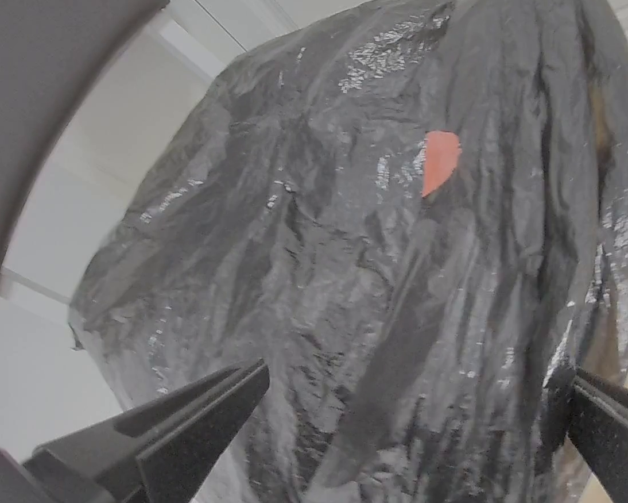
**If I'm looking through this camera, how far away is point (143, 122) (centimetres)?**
Depth: 43.9 centimetres.

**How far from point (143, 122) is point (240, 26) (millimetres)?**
Just about 219 millimetres.

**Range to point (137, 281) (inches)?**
Estimated at 8.9 inches.

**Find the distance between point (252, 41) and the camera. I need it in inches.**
That's 13.9 inches.

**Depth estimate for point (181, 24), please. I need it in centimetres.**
Looks like 32.2 centimetres.

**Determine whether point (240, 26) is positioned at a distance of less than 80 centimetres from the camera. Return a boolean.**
true

